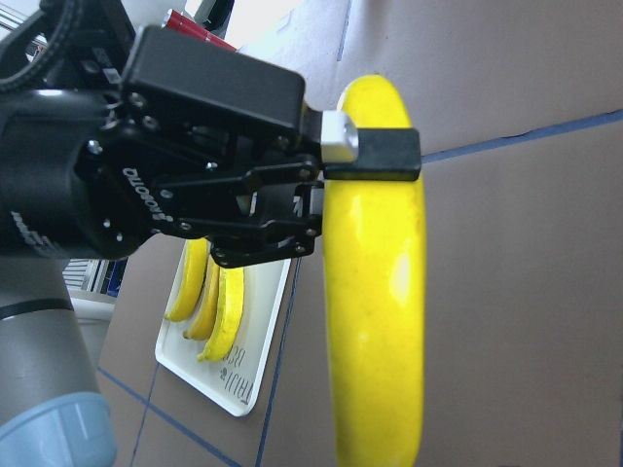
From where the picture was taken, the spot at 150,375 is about ninety-one centimetres away.
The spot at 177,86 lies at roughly fifteen centimetres from the camera.
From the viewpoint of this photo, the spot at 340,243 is eighteen centimetres away.
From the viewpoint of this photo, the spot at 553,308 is thirty-five centimetres away.
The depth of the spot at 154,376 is eighty-nine centimetres.
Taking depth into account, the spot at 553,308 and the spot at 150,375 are seventy-nine centimetres apart.
